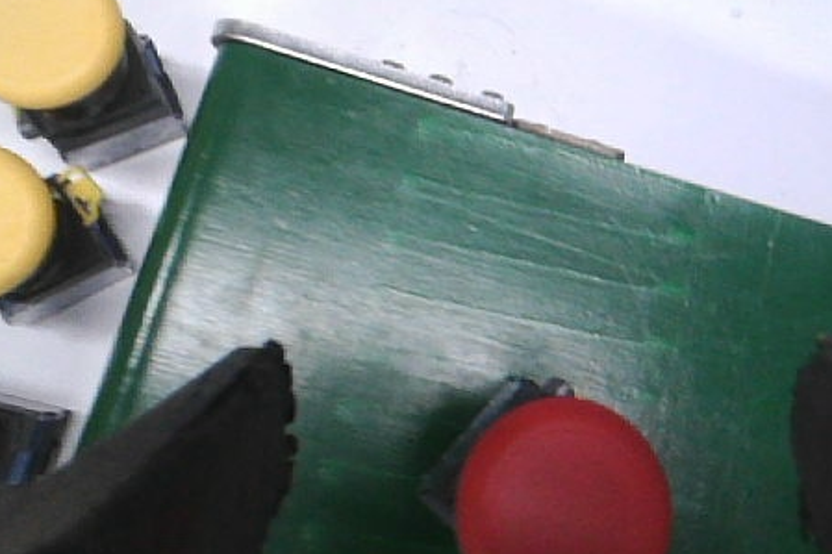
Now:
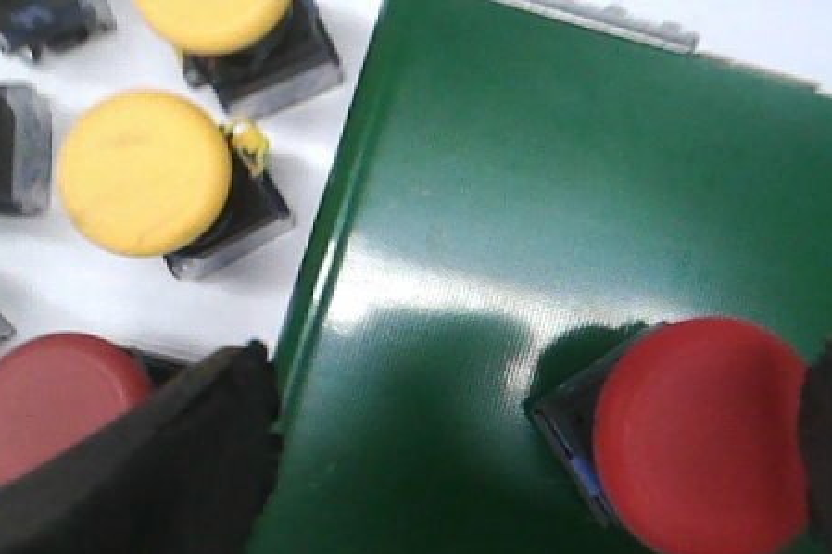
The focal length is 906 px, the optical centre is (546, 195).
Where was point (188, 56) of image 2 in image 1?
[21, 109]
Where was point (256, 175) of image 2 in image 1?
[90, 223]
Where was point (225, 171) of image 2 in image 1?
[48, 221]
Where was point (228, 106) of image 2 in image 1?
[66, 156]
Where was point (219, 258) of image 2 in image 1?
[54, 303]
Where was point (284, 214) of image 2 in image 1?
[121, 260]
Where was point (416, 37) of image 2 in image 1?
[244, 99]
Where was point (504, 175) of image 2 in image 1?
[327, 230]
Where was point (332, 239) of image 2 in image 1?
[154, 290]
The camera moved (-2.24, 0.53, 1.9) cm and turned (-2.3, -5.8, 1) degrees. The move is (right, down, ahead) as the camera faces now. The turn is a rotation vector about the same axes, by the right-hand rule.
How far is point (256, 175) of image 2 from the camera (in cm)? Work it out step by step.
Same point in image 1: (90, 223)
Lens distortion: small
With the camera's turn undone = (90, 223) rotated by (2.3, 5.8, -1) degrees = (200, 193)
Shift in x = 200 - 256 = -56 px
Pixels from centre = 200 - 546 = -346 px
Depth = (focal length · move right - pixels from centre · move ahead) / shift = (906 · (-2.24) - (-346) · 1.9) / (-56) = (-2029.44 - (-657.4)) / (-56) = -1372.04 / (-56) = 24.5 cm
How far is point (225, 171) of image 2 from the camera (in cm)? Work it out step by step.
Same point in image 1: (48, 221)
Lens distortion: small
With the camera's turn undone = (48, 221) rotated by (2.3, 5.8, -1) degrees = (162, 192)
Shift in x = 162 - 225 = -63 px
Pixels from centre = 162 - 546 = -384 px
Depth = (focal length · move right - pixels from centre · move ahead) / shift = (906 · (-2.24) - (-384) · 1.9) / (-63) = (-2029.44 - (-729.6)) / (-63) = -1299.84 / (-63) = 20.6 cm
